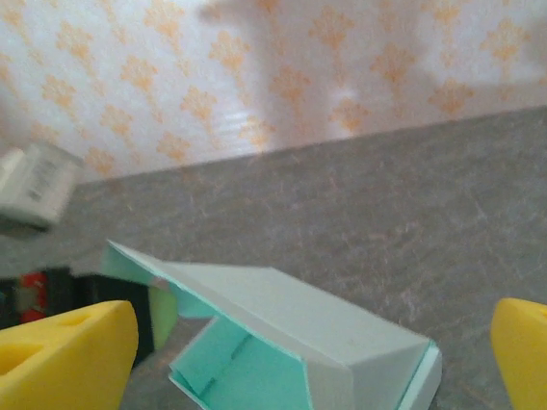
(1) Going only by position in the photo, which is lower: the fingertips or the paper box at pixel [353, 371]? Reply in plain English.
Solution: In the photo, the paper box at pixel [353, 371] appears lower than the fingertips.
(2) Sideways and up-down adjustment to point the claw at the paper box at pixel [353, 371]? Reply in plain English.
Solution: The lateral and vertical move bringing the gripper in line with the paper box is 1.8 centimeters right and 7.6 centimeters down.
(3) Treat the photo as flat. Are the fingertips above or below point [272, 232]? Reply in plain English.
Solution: In the photo, the fingertips are below point [272, 232].
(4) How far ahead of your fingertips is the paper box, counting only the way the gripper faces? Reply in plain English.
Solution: To be level with the paper box, the gripper must still advance 4.1 centimeters.
